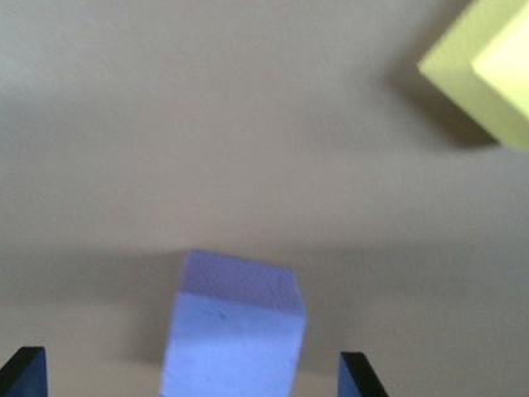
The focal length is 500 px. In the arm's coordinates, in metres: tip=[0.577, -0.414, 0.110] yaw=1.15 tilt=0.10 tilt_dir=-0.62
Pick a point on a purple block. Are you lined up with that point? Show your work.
Purple block: at (238, 318)
Where the gripper would land: (203, 304)
Offset right in the picture ≈ 0.016 m
Offset up in the picture ≈ -0.006 m
Picture right, in the arm's axes = (cos(yaw), sin(yaw)) = (cos(1.15), sin(1.15)) = (0.408, 0.913)
Picture up, in the arm's axes = (-sin(yaw), cos(yaw)) = (-0.913, 0.408)
Move = offset right * picture right + offset up * picture up = 0.016 * (0.408, 0.913) + (-0.006) * (-0.913, 0.408) = (0.012, 0.012) m
Goal = tip + move = (0.577, -0.414) + (0.012, 0.012) = (0.589, -0.402) m
Distance to move = sqrt(0.012^2 + 0.012^2) = 0.017 m
Lined up (within 0.02 m)? 0.017 < 0.02, so yes
